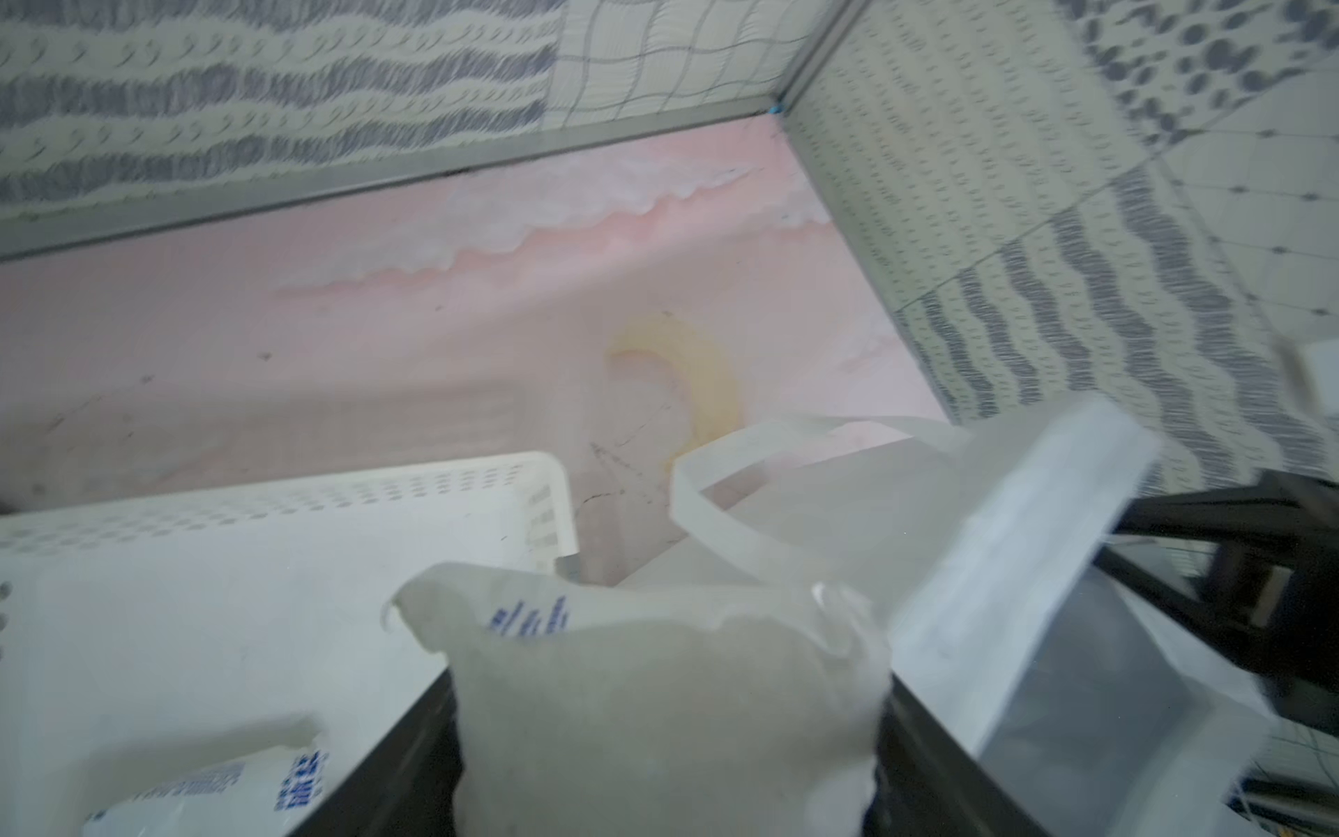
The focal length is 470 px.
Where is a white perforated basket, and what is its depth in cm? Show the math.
Location: (197, 640)
Edge pixels: (261, 484), (295, 743)
Apparent size = √((295 − 261)² + (743 − 484)²) = 261 px
Actual size ≈ 15.1 cm
Depth = focal length × actual size ÷ apparent size = 470 × 15.1 ÷ 261 = 27.2 cm
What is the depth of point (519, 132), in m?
0.474
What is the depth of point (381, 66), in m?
0.349
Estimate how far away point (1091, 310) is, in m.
0.523
